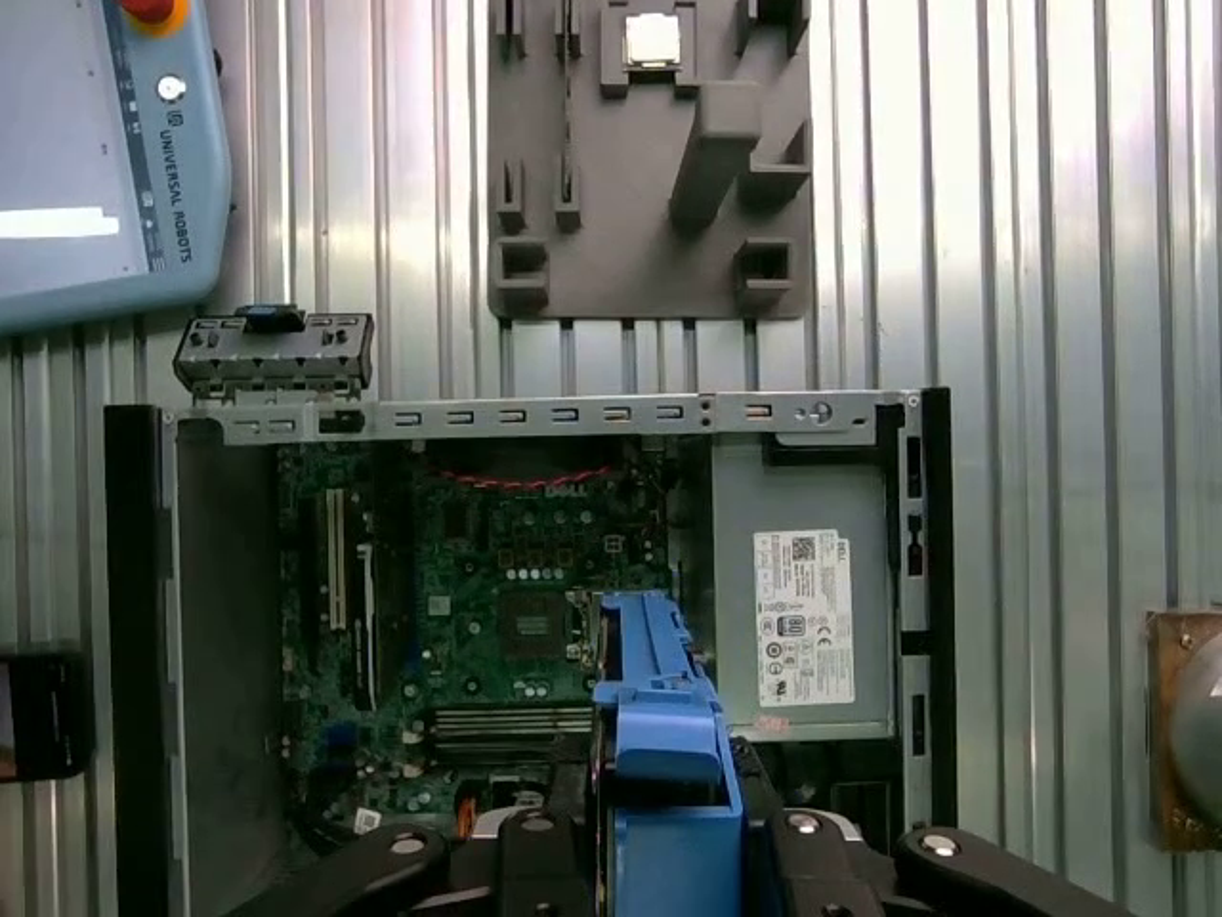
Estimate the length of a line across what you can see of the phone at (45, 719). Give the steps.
Physical span ≈ 8.0 cm
Endpoints: (45, 652), (45, 778)
Apparent span = 778 - 652 = 126 px
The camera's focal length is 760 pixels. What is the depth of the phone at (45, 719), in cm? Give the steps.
Depth = focal length × physical span / apparent span = 760 × 8.0 / 126 = 48.3 cm
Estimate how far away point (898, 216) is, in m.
0.49
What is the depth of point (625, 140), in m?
0.48
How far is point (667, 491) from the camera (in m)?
0.47
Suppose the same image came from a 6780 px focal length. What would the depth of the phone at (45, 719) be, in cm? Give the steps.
Depth = focal length × physical span / apparent span = 6780 × 8.0 / 126 = 430.5 cm
